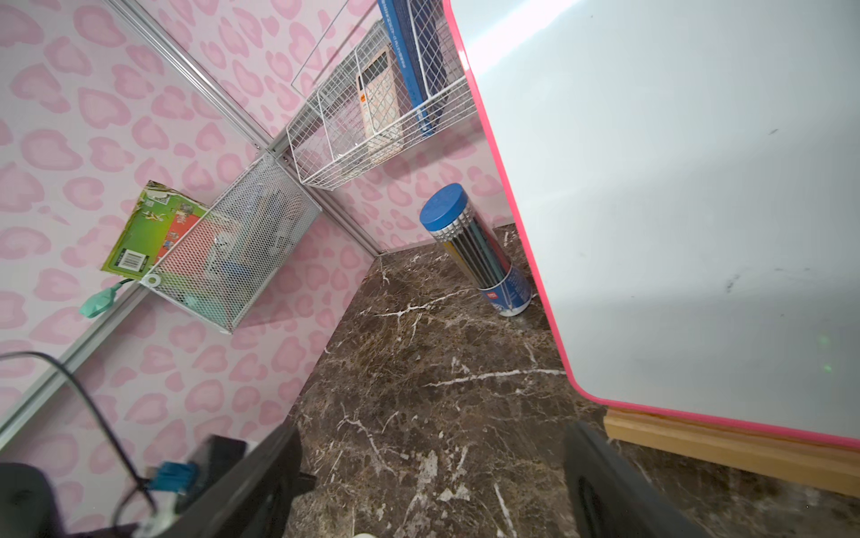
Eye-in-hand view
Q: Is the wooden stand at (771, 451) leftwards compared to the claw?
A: no
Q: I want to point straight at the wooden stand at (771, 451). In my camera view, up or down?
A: down
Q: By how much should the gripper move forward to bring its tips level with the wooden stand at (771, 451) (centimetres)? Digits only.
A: 6.4
